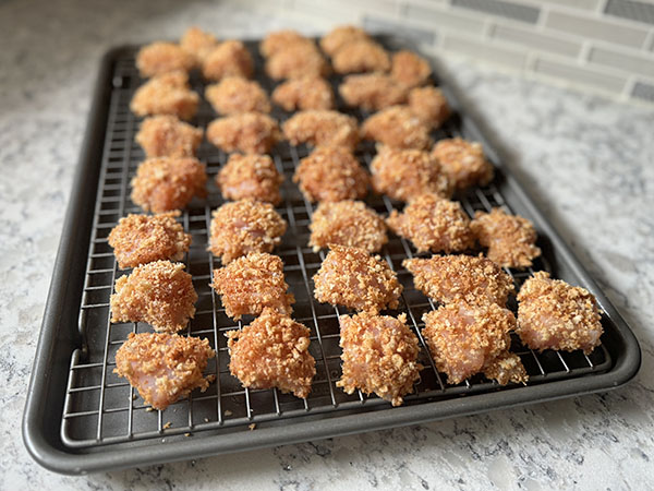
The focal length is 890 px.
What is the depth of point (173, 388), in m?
0.447
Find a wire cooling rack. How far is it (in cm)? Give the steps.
Pixel: (226, 397)
Edges: (86, 292), (605, 349)
Size in the image = sqrt((605 - 86)**2 + (349 - 292)**2) = 522 px
Physical size ~ 28.5 cm
Depth = focal length * physical size / size in the image = 890 * 28.5 / 522 = 48.6 cm
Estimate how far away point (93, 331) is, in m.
0.493
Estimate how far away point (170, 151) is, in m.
0.597
